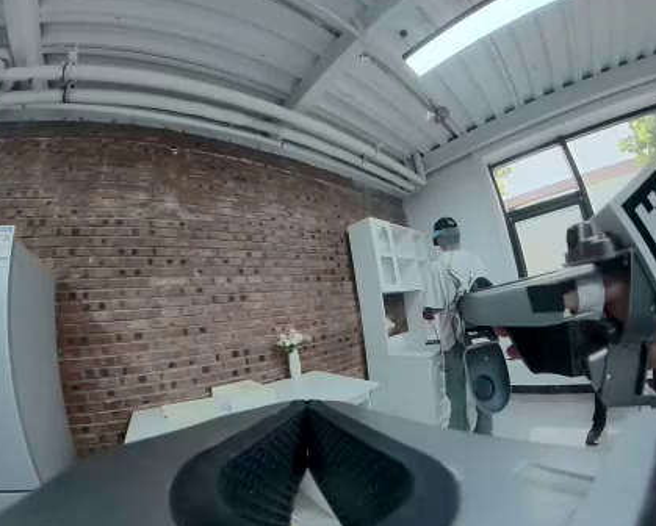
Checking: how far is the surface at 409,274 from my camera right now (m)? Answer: 2.268 metres
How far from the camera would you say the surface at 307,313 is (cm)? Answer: 173.0 centimetres
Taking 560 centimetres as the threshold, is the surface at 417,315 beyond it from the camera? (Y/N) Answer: N
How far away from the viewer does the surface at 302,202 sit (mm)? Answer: 1987 millimetres
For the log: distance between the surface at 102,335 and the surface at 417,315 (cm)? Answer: 269.2 centimetres
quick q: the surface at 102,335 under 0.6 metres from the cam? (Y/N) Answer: N
